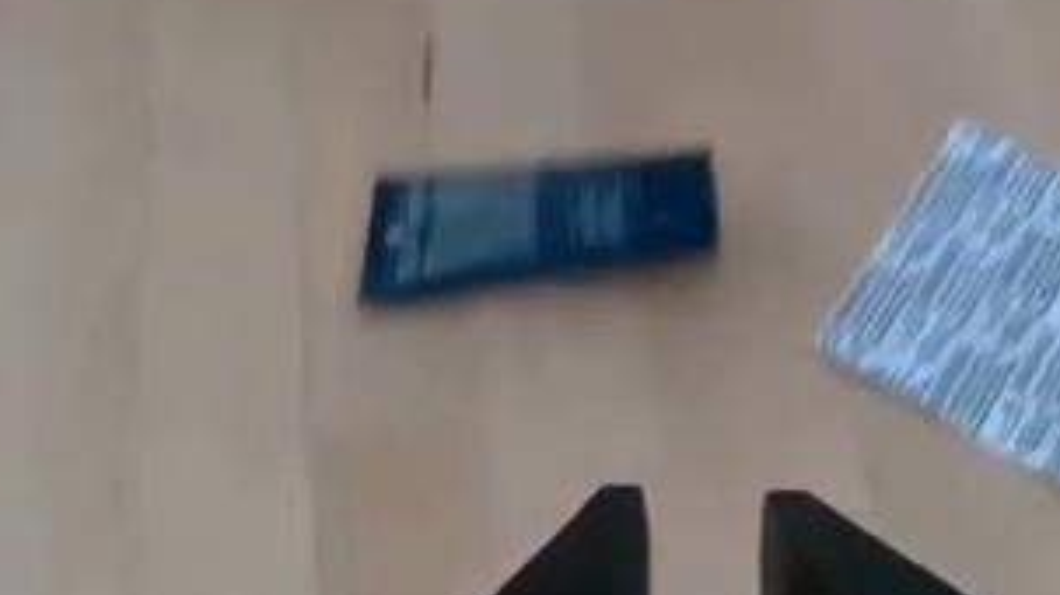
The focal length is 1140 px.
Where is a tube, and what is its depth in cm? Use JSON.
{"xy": [536, 222], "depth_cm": 31.2}
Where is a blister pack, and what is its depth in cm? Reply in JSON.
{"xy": [1023, 302], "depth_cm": 31.3}
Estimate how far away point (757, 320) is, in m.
0.315
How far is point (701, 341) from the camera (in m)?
0.313
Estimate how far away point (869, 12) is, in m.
0.367
